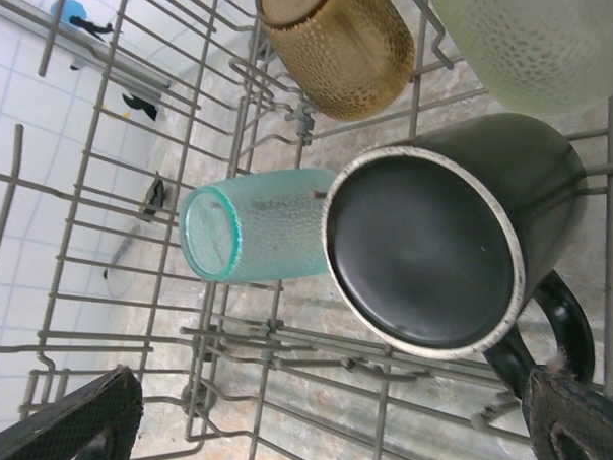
the dish rack near 274,346 is the destination; in depth from the camera, the dark mug goes farther
Toward the dish rack near 274,346, the frosted blue-green tumbler must move in the image in this vertical direction: down.
the on-screen vertical direction for getting the dark mug to the dish rack near 274,346 is down
Moving the dark mug over to the frosted blue-green tumbler requires a horizontal shift in the frame to the left.
